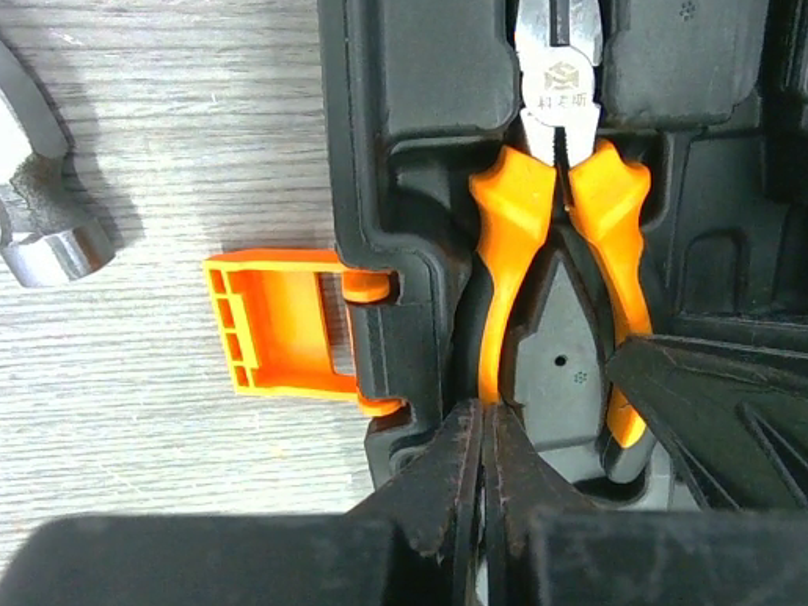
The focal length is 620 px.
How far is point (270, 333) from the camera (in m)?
0.160
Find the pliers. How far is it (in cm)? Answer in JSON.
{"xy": [559, 24], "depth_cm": 11.9}
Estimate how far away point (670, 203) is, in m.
0.147
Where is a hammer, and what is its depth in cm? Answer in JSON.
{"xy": [54, 244], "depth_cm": 12.8}
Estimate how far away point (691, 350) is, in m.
0.135
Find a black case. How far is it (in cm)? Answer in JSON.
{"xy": [804, 105], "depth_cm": 13.2}
